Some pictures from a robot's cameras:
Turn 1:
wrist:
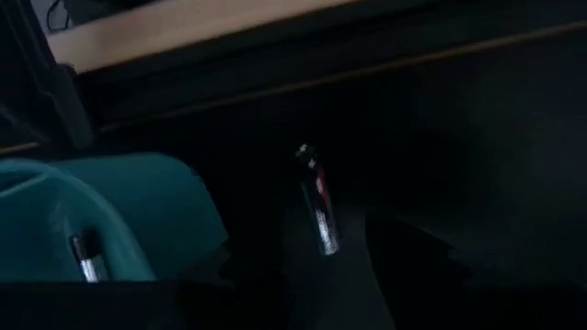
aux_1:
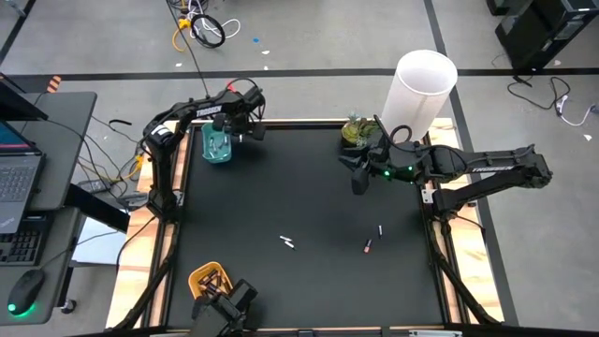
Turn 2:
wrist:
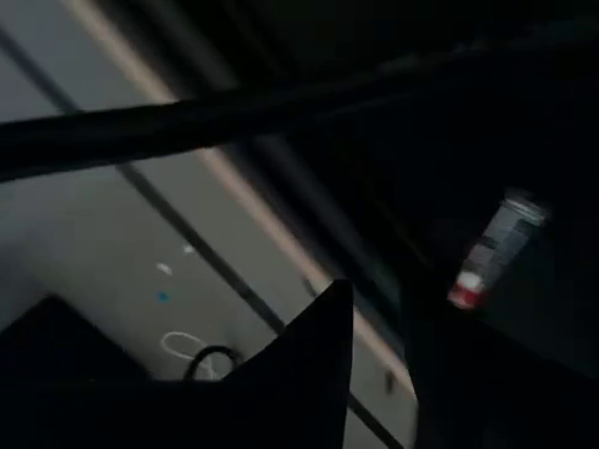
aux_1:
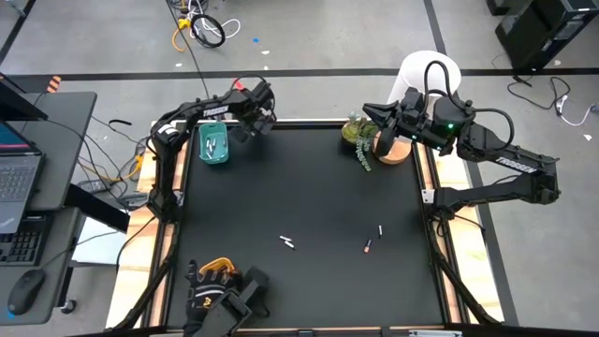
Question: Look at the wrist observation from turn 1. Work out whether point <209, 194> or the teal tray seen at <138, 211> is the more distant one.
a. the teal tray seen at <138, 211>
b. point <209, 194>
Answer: b

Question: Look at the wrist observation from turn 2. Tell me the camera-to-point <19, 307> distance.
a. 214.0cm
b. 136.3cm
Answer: a

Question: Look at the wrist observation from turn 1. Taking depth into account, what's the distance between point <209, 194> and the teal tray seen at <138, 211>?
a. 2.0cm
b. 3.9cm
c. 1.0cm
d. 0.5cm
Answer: b

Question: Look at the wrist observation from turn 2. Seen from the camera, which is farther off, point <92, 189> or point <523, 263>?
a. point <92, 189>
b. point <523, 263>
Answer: a

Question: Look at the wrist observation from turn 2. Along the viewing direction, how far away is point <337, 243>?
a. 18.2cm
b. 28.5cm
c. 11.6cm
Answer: c

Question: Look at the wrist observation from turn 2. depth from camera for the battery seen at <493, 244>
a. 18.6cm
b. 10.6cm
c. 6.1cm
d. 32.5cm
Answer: b

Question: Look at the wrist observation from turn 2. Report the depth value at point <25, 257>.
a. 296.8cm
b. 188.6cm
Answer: b

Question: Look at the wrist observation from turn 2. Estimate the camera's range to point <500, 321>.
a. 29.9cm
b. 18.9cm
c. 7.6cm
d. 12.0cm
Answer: d

